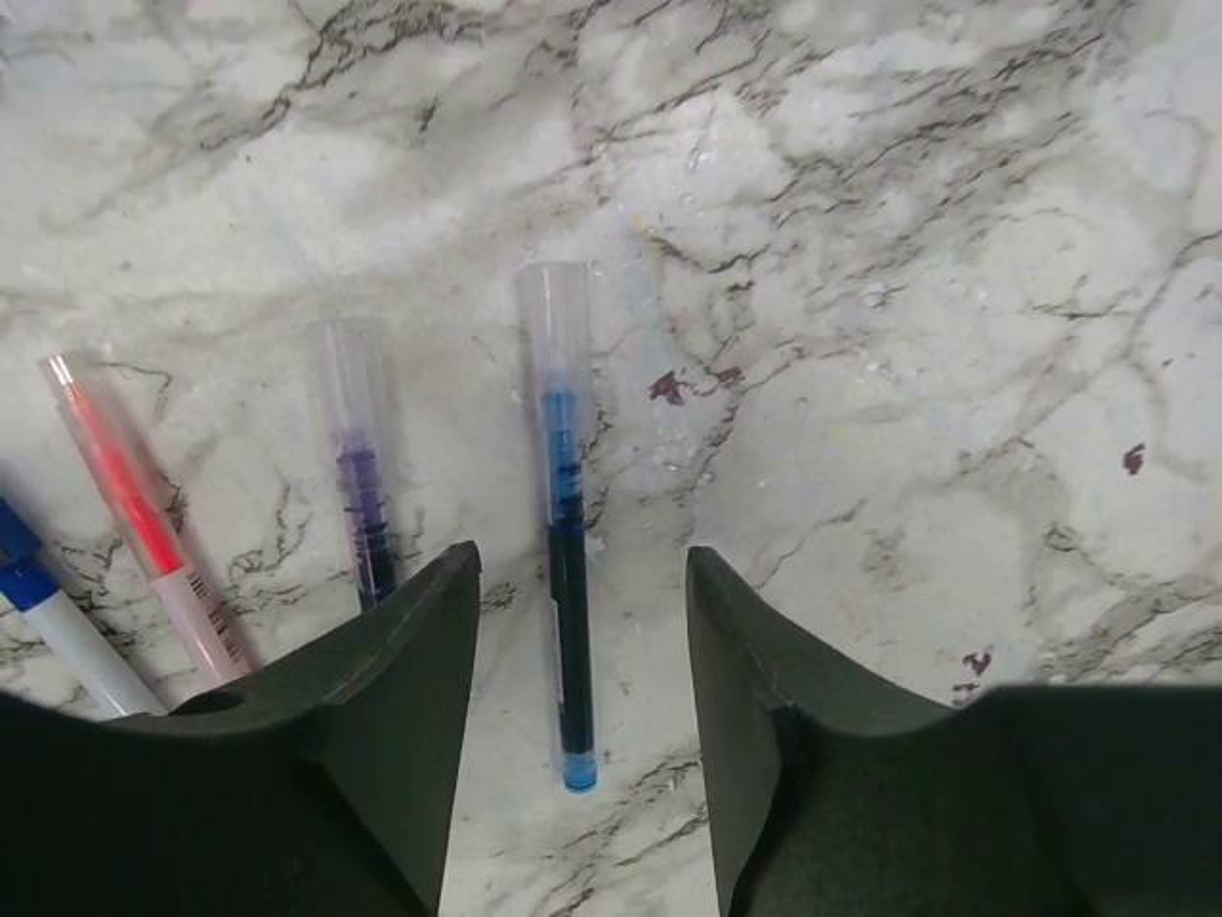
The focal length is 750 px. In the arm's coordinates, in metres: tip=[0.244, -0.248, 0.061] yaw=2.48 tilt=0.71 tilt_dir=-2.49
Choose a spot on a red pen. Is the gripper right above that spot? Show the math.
Red pen: at (90, 419)
Going straight down, the gripper lands at: (555, 511)
Offset right in the picture ≈ -0.104 m
Offset up in the picture ≈ 0.027 m
Picture right, in the arm's axes = (cos(yaw), sin(yaw)) = (cos(2.48), sin(2.48)) = (-0.789, 0.614)
Picture up, in the arm's axes = (-sin(yaw), cos(yaw)) = (-0.614, -0.789)
Move = offset right × picture right + offset up × picture up = -0.104 × (-0.789, 0.614) + 0.027 × (-0.614, -0.789) = (0.065, -0.085) m
New position = tip + move = (0.244, -0.248) + (0.065, -0.085) = (0.309, -0.333) m
Length of the move = √(0.065² + (-0.085)²) = 0.107 m
Lined up (within 0.02 m)? 0.107 ≥ 0.02, so no
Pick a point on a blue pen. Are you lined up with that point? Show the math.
Blue pen: at (350, 342)
Going straight down, the gripper lands at: (555, 511)
Offset right in the picture ≈ -0.047 m
Offset up in the picture ≈ 0.043 m
Picture right, in the arm's axes = (cos(yaw), sin(yaw)) = (cos(2.48), sin(2.48)) = (-0.789, 0.614)
Picture up, in the arm's axes = (-sin(yaw), cos(yaw)) = (-0.614, -0.789)
Move = offset right × picture right + offset up × picture up = -0.047 × (-0.789, 0.614) + 0.043 × (-0.614, -0.789) = (0.011, -0.063) m
New position = tip + move = (0.244, -0.248) + (0.011, -0.063) = (0.255, -0.311) m
Length of the move = √(0.011² + (-0.063)²) = 0.064 m
Lined up (within 0.02 m)? 0.064 ≥ 0.02, so no
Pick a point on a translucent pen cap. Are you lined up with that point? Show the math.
Translucent pen cap: at (554, 287)
Going straight down, the gripper lands at: (555, 511)
Offset right in the picture ≈ 0.001 m
Offset up in the picture ≈ 0.055 m
Picture right, in the arm's axes = (cos(yaw), sin(yaw)) = (cos(2.48), sin(2.48)) = (-0.789, 0.614)
Picture up, in the arm's axes = (-sin(yaw), cos(yaw)) = (-0.614, -0.789)
Move = offset right × picture right + offset up × picture up = 0.001 × (-0.789, 0.614) + 0.055 × (-0.614, -0.789) = (-0.035, -0.043) m
New position = tip + move = (0.244, -0.248) + (-0.035, -0.043) = (0.209, -0.291) m
Length of the move = √((-0.035)² + (-0.043)²) = 0.055 m
Lined up (within 0.02 m)? 0.055 ≥ 0.02, so no
